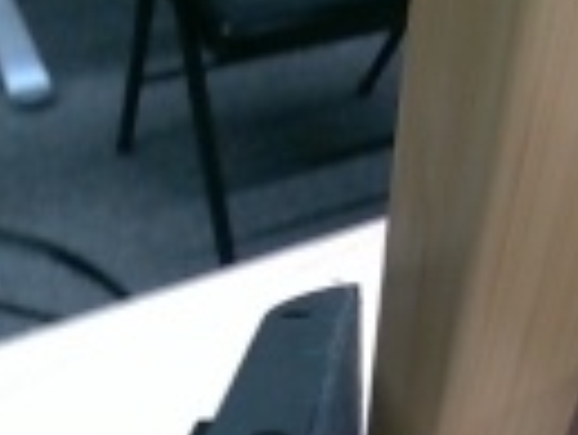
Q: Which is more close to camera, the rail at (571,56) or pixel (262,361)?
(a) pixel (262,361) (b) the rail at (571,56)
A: (b) the rail at (571,56)
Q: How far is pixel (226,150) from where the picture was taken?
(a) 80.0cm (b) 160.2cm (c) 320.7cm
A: (b) 160.2cm
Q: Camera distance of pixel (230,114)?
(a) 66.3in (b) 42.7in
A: (a) 66.3in
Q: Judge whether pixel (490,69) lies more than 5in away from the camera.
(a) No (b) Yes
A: (a) No
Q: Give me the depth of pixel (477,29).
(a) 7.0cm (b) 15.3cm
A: (a) 7.0cm
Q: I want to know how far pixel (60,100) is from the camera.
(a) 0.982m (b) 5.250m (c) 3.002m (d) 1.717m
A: (d) 1.717m
